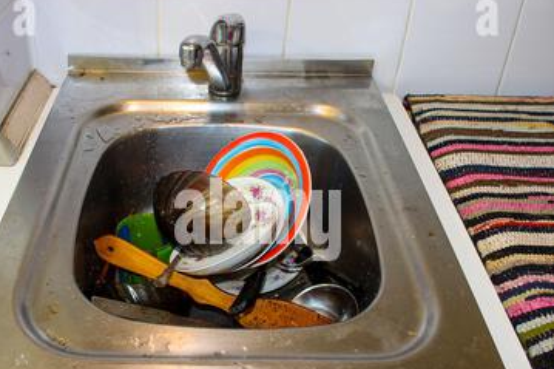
I'm curious how wide the rainbow striped bowl is.
a. 22.3 cm
b. 13.6 cm
c. 8.2 cm
d. 36.6 cm
b.
Distance between the rainbow striped bowl @ (273,170) and the stainless steel sink @ (219,365) please
a. 17.3 cm
b. 8.2 cm
c. 3.9 cm
d. 36.3 cm
d.
Measure longest side of the wooden spatula @ (206,289).
a. 27.2 cm
b. 10.0 cm
c. 16.5 cm
a.
What's the z-distance of the wooden spatula @ (206,289) from the camera?
a. 98.7 cm
b. 47.9 cm
a.
